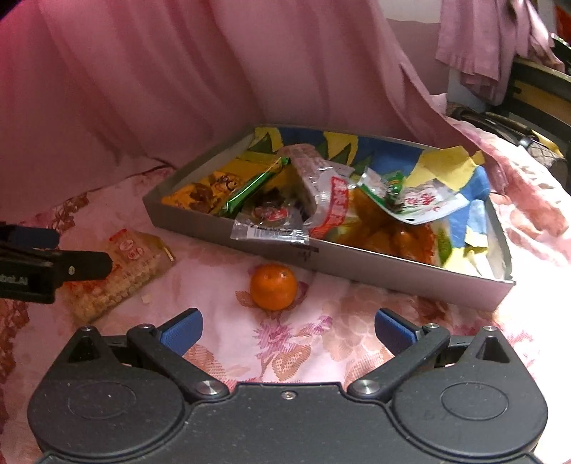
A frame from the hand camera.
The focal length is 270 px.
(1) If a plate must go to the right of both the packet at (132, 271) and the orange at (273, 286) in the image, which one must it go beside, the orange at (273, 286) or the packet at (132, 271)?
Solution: The orange
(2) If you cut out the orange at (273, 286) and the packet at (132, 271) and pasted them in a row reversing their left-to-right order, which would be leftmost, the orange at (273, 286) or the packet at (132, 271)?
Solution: The orange
